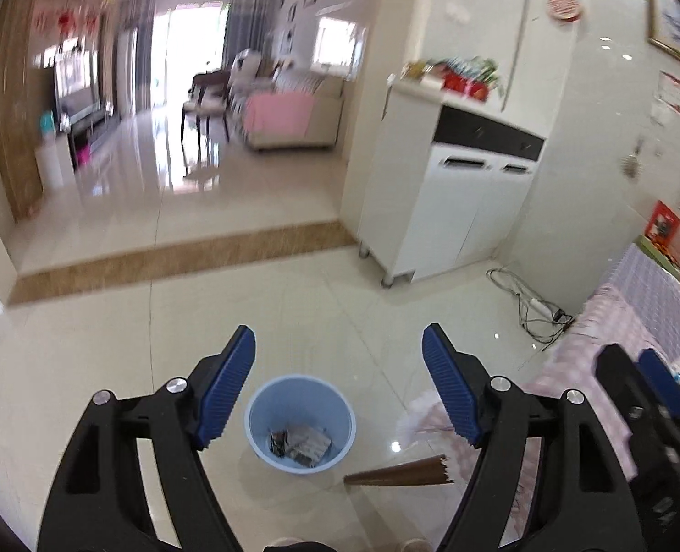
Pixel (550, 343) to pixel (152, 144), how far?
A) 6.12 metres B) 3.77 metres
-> B) 3.77 metres
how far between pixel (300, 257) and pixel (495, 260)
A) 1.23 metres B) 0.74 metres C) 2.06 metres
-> A) 1.23 metres
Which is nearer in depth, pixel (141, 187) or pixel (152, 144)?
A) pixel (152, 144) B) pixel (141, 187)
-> B) pixel (141, 187)
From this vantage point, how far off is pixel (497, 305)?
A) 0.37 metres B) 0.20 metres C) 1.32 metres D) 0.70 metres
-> C) 1.32 metres
